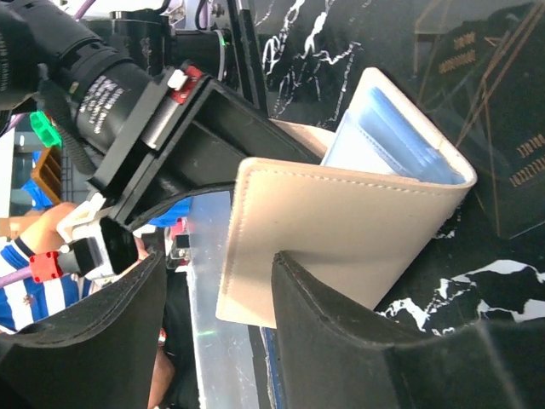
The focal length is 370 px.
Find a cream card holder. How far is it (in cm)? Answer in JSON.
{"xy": [353, 216], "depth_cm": 13.2}
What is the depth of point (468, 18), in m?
0.126
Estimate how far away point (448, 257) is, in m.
0.141
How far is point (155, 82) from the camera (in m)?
0.193
